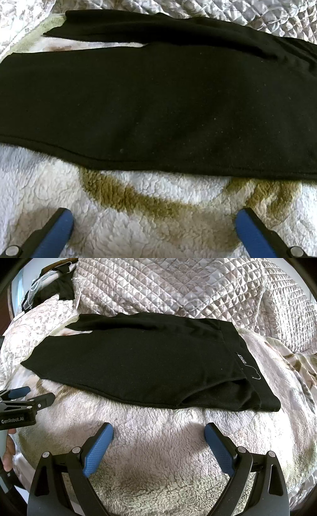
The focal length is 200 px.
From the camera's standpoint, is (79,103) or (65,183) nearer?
(65,183)

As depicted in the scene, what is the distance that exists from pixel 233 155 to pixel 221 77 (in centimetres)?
9.5

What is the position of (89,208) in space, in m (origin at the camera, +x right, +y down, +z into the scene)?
(-0.041, 0.046, 0.104)

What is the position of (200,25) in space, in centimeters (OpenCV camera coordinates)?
(5.8, -14.6, 24.2)

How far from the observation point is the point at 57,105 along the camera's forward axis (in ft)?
0.51

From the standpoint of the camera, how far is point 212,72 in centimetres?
19.5

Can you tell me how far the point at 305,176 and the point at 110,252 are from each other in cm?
14.2

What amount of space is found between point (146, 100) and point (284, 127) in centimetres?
12.3

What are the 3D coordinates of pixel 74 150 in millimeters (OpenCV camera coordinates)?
(-58, 14, 126)

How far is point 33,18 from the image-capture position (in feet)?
0.98

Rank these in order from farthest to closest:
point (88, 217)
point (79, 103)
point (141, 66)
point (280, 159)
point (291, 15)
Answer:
point (291, 15) → point (141, 66) → point (79, 103) → point (280, 159) → point (88, 217)

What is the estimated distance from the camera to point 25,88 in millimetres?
167

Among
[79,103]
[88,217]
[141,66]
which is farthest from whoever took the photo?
[141,66]

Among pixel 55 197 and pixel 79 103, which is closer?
pixel 55 197

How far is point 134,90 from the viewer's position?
173 mm

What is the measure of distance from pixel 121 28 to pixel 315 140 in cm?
28.5

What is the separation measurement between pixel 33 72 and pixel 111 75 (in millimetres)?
95

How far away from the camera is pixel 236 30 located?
0.980ft

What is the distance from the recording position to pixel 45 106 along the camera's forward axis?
152 mm

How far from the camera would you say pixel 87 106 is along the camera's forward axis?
156 mm

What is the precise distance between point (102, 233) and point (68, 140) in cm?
7.1

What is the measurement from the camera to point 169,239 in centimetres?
9.2

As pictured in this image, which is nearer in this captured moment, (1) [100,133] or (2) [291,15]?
(1) [100,133]
